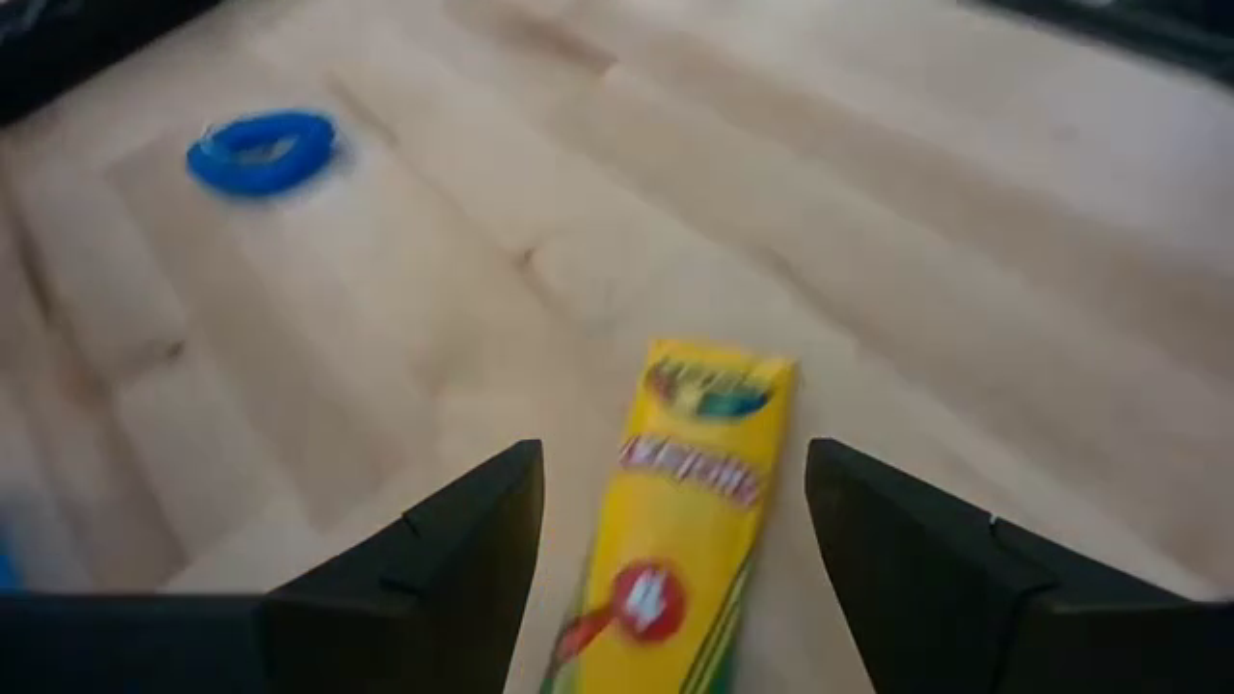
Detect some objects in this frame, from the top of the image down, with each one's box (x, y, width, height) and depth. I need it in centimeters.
- blue ring: [187, 110, 148, 89], 23.8 cm
- yellow crayon box: [542, 339, 250, 355], 11.6 cm

